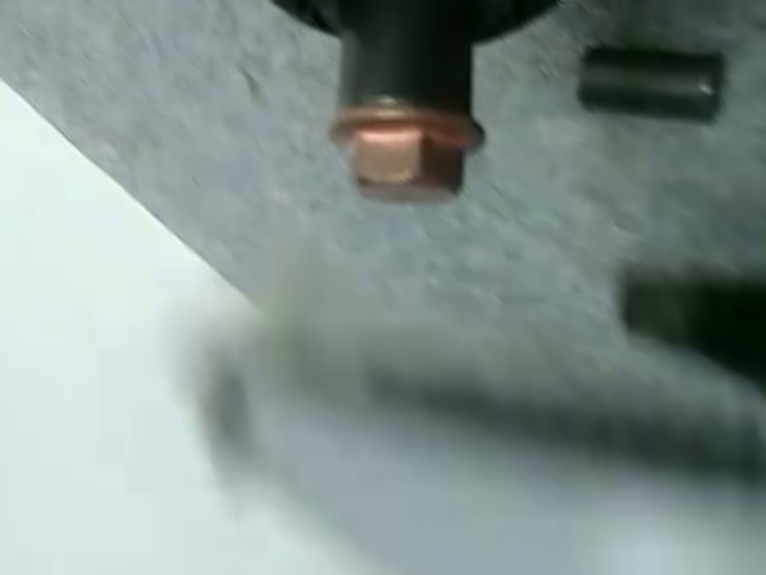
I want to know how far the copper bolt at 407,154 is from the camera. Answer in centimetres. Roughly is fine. 11
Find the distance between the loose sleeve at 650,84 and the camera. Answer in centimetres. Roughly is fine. 20
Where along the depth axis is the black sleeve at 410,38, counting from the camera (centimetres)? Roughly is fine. 11
